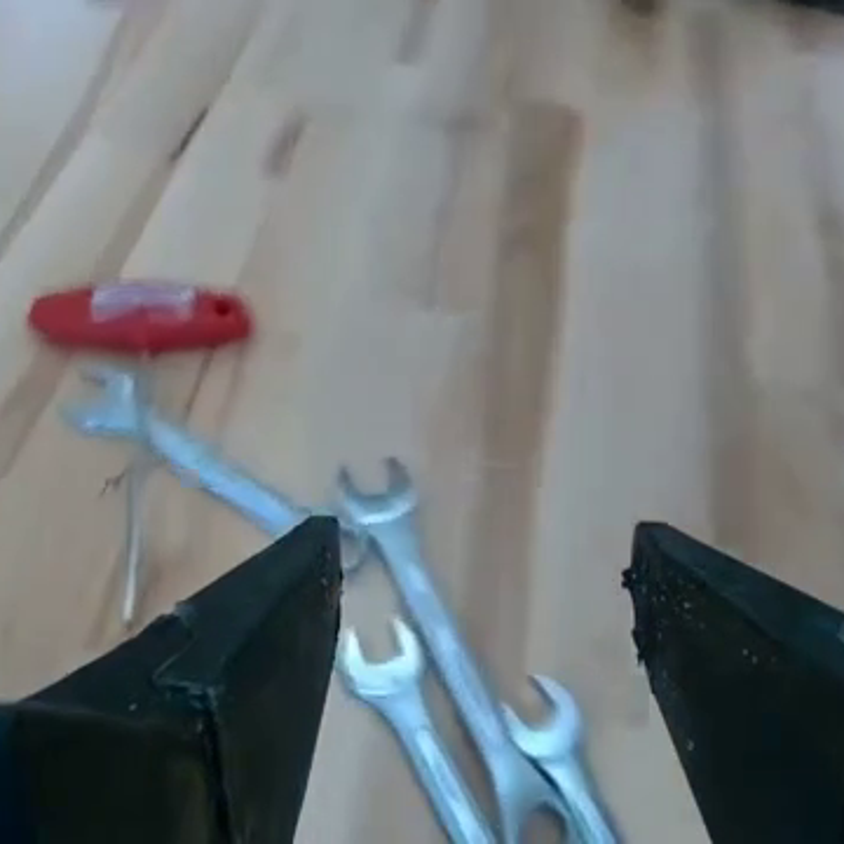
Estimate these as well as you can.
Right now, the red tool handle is 20.7cm from the gripper tips.
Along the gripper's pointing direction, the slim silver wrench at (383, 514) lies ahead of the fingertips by 13.7cm.
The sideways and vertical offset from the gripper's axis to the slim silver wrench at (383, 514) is 2.1cm left and 6.4cm down.
